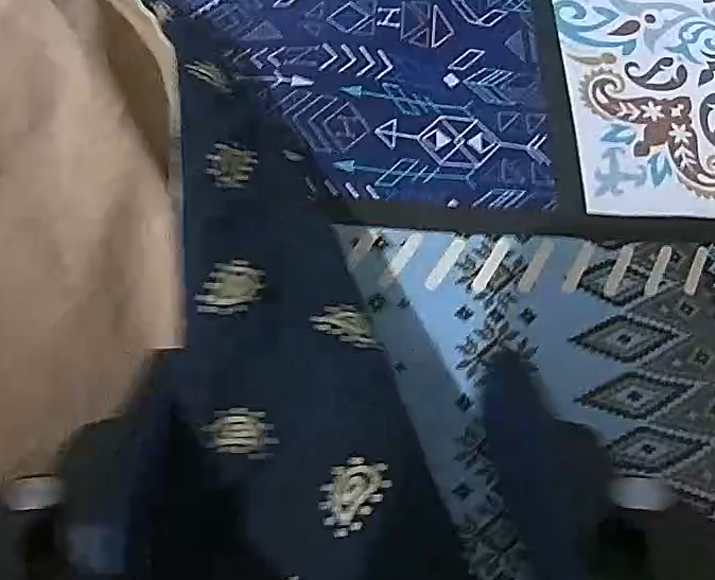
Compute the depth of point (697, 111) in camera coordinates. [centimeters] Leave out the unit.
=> 15.8
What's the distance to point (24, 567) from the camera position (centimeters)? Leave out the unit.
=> 6.7
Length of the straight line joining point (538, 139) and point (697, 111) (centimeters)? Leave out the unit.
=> 4.8
